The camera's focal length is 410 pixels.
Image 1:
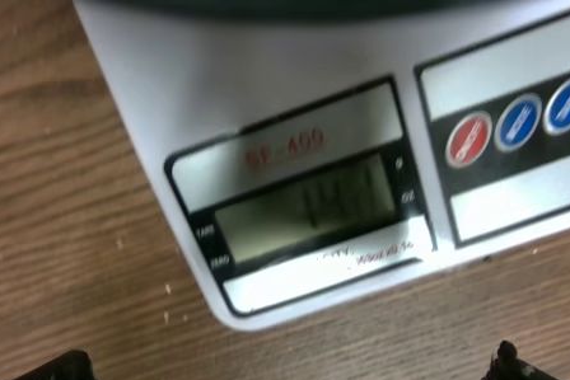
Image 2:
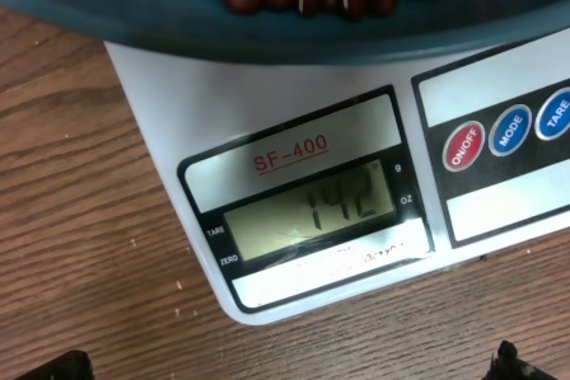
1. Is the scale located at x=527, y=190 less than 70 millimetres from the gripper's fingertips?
No
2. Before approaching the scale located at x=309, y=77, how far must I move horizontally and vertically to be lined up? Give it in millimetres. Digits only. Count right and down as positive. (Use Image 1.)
[+4, -60]
